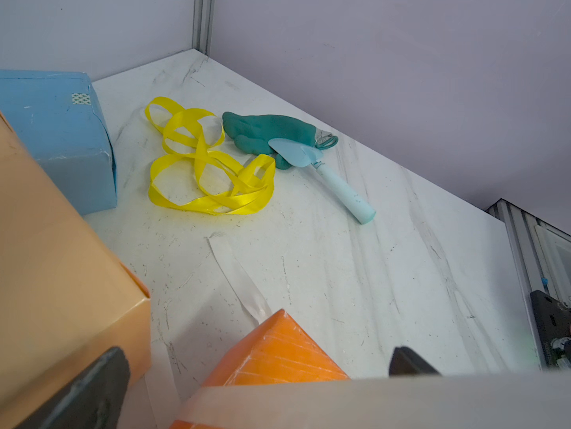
Query: Along the viewing direction, how far away is point (x=433, y=234)?
A. 44.0 centimeters
B. 24.4 centimeters
Result: A. 44.0 centimeters
Query: How far off is point (x=53, y=18) from point (x=536, y=301)?
A. 77.1 centimeters
B. 142.6 centimeters
Result: A. 77.1 centimeters
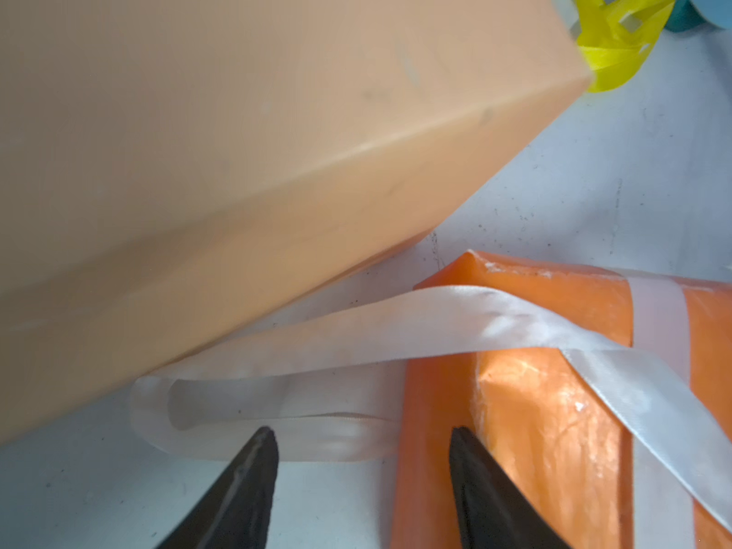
Query: Along the viewing direction, how far away is point (x=588, y=399)?
A. 15.8 centimeters
B. 9.8 centimeters
Result: B. 9.8 centimeters
Query: How far off is point (x=633, y=461) from point (x=540, y=269)?
A. 1.5 centimeters
B. 12.4 centimeters
C. 3.0 centimeters
D. 6.1 centimeters
Result: D. 6.1 centimeters
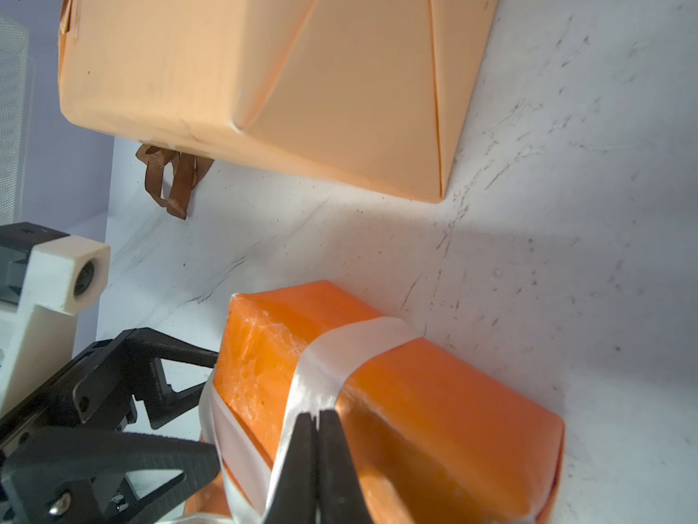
Query: Along the viewing direction, how far away is point (x=610, y=71)?
A. 26.3 centimeters
B. 52.1 centimeters
C. 103.2 centimeters
D. 13.3 centimeters
Result: D. 13.3 centimeters
Query: How far off is point (x=673, y=377) from point (x=512, y=497)?
A. 8.4 centimeters
B. 2.3 centimeters
C. 4.4 centimeters
Result: A. 8.4 centimeters
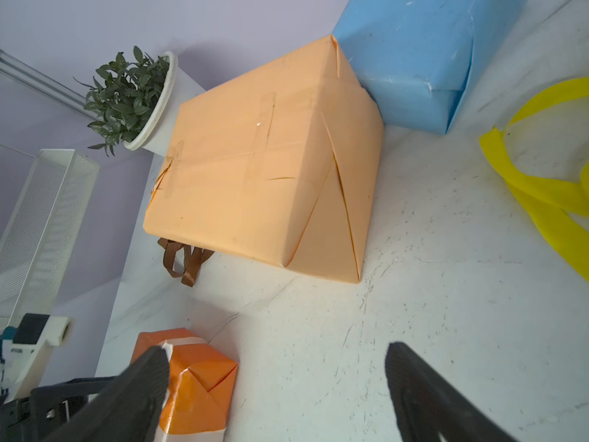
Query: Along the viewing direction, how far away is point (x=513, y=52)?
A. 23.8 centimeters
B. 52.1 centimeters
Result: A. 23.8 centimeters
Query: How far off is point (x=499, y=136) from point (x=496, y=314)?
A. 2.8 centimeters
B. 1.3 centimeters
C. 5.9 centimeters
D. 12.6 centimeters
Result: D. 12.6 centimeters
